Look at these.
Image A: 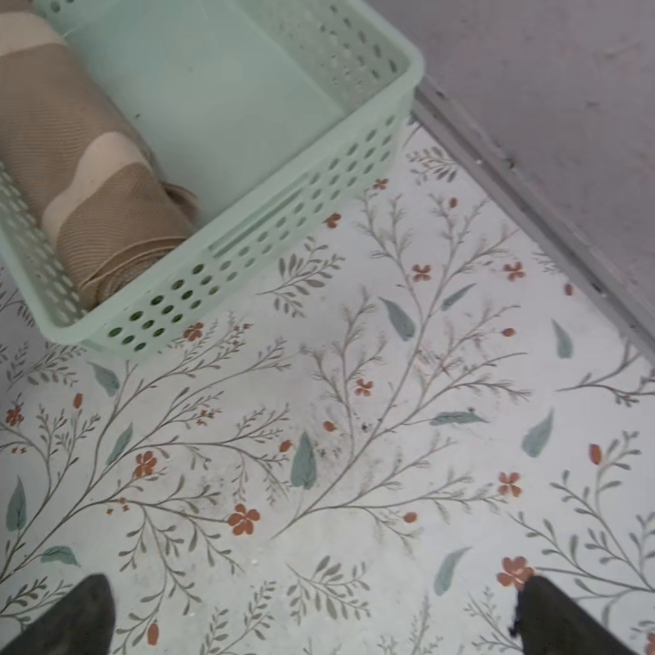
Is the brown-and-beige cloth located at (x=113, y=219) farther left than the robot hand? yes
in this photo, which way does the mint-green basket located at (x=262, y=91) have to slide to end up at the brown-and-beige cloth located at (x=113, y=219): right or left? left
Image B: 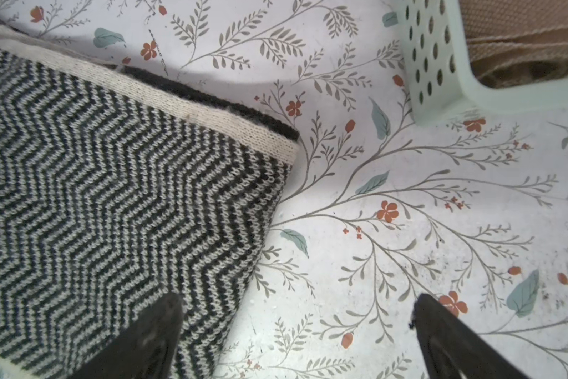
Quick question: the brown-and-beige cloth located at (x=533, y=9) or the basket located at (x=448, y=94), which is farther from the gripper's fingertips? brown-and-beige cloth
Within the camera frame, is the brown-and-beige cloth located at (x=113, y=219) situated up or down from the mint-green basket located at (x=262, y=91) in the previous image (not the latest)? down
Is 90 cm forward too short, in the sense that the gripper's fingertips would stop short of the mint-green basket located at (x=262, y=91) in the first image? no
